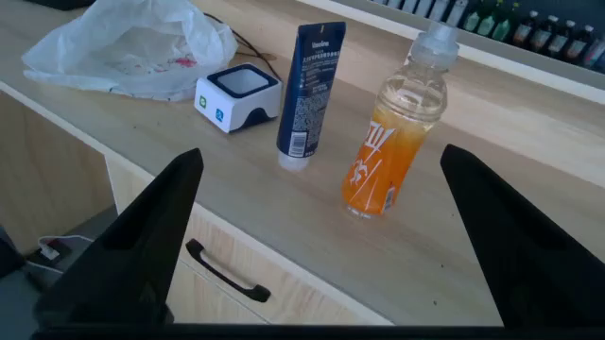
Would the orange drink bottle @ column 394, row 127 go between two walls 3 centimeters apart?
no

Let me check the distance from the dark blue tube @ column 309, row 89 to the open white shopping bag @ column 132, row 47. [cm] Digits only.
49.8

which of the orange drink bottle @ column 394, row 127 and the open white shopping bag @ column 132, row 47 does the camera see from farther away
open white shopping bag

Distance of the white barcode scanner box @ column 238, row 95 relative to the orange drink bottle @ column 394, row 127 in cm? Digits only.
25.4

